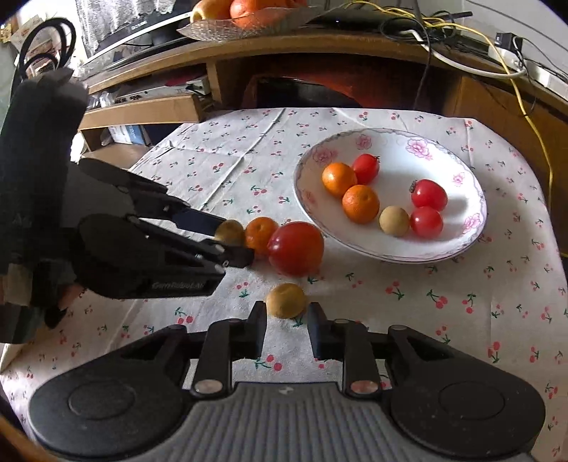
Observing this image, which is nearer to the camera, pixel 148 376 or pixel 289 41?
pixel 148 376

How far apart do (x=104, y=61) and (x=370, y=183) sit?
1222mm

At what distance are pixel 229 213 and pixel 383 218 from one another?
14.9 centimetres

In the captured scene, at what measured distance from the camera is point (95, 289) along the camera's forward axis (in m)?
0.094

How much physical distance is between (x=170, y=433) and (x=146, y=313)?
193mm

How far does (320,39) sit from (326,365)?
37.8 centimetres

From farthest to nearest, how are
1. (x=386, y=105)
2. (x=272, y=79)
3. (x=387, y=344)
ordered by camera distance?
(x=272, y=79)
(x=386, y=105)
(x=387, y=344)

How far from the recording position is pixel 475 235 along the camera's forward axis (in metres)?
0.167

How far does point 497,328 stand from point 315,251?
161mm

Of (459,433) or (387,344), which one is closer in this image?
(459,433)

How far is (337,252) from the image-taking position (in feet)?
0.713

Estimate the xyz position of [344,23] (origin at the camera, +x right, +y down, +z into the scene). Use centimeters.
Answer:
(9.9, -38.1, 32.4)

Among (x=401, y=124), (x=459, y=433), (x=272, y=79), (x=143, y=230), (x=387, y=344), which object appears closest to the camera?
(x=459, y=433)

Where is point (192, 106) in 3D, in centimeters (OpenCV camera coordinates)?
(-16.0, -24.1, 39.1)

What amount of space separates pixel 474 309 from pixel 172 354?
8.15 inches

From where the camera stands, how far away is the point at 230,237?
0.216 metres

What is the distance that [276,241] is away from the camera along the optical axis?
0.188 meters

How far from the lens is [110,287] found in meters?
0.097

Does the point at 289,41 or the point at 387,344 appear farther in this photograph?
the point at 289,41

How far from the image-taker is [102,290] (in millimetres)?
96

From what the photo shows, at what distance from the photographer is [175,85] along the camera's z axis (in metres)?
0.417

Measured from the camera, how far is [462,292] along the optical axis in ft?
0.580

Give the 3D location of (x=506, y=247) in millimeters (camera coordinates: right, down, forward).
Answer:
(213, 0, 191)
